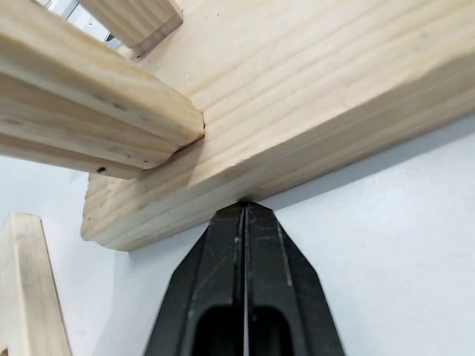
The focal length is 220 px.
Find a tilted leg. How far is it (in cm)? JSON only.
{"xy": [82, 111], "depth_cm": 6.1}
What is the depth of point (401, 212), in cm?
7.2
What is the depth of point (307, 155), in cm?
7.5
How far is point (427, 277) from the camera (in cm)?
6.5
